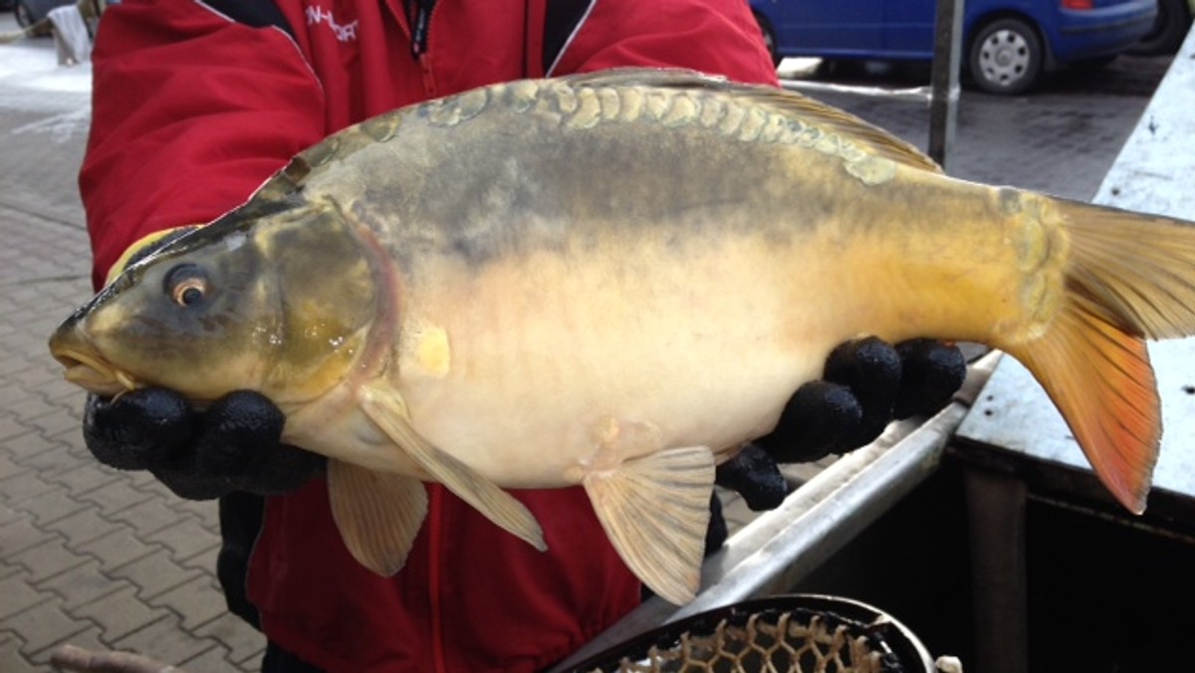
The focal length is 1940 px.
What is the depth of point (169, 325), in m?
0.688
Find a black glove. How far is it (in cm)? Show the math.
Position in the image: (846, 409)
Opposite edges: (724, 486), (954, 346)
Apparent size = sqrt((954 - 724)**2 + (486 - 346)**2) = 269 px
Real size ~ 10.5 cm
Depth = focal length * real size / apparent size = 1940 * 10.5 / 269 = 75.7 cm
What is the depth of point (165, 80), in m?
0.841
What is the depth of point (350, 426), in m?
0.702
